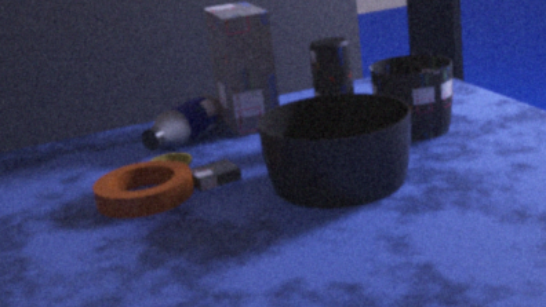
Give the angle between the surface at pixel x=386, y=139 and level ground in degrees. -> 89
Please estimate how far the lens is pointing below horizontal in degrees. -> 20
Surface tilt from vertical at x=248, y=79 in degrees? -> 0
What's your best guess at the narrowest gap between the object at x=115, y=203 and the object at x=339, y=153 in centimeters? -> 8.9
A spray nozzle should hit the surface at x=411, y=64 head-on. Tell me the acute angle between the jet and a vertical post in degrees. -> 90
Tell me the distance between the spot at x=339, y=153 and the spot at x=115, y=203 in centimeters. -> 25.6
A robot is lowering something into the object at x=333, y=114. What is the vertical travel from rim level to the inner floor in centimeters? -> 7.3
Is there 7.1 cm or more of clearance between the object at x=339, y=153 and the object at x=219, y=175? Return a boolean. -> False
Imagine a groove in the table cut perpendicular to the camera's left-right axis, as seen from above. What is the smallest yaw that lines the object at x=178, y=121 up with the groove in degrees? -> 34
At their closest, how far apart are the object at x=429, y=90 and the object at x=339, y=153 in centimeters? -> 4.8
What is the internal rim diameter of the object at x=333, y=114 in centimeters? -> 16.7
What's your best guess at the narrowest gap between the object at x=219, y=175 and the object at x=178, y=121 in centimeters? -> 10.4
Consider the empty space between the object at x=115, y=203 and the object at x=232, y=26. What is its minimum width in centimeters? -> 14.9
